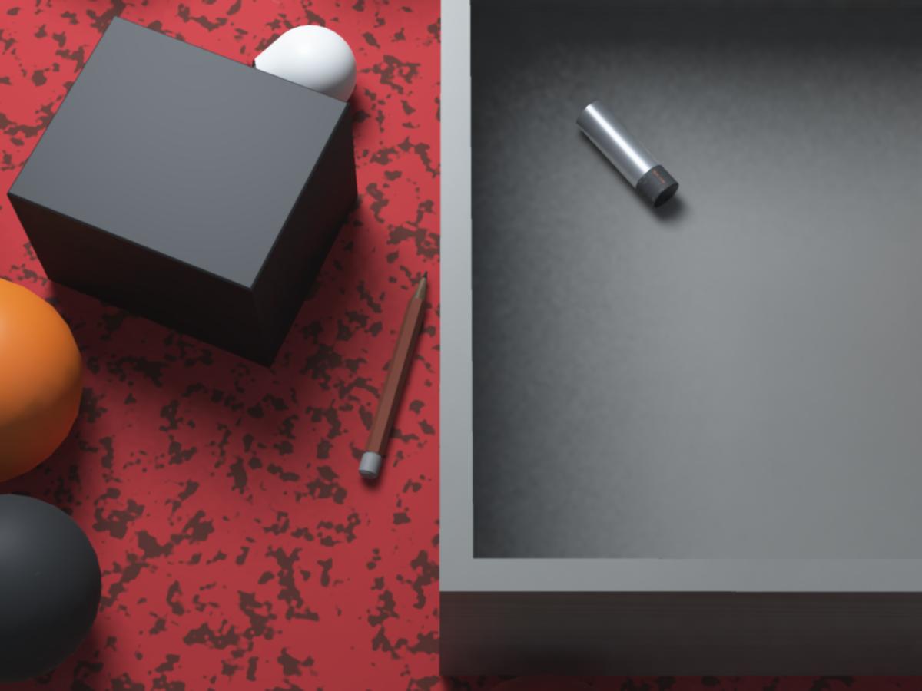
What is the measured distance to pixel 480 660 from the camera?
601 millimetres

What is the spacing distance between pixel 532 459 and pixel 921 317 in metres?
0.170

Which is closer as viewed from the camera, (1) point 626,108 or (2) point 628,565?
(2) point 628,565

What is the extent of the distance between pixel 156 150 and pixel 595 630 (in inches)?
9.38

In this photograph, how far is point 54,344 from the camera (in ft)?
2.015

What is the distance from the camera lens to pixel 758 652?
59.1 cm

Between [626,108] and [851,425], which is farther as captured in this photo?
[626,108]

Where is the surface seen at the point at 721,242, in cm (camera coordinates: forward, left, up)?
(69.3, -10.7, 4.2)

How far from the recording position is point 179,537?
2.111 ft

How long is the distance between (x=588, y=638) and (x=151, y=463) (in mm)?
191

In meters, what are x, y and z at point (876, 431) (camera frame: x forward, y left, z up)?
(0.661, -0.163, -0.034)

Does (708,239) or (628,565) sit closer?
(628,565)

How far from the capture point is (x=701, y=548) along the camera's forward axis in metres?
0.641

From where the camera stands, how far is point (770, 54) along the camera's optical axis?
0.729 metres

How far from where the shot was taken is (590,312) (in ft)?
2.229

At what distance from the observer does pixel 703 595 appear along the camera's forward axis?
51.9cm

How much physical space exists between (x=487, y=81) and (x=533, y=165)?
45 mm
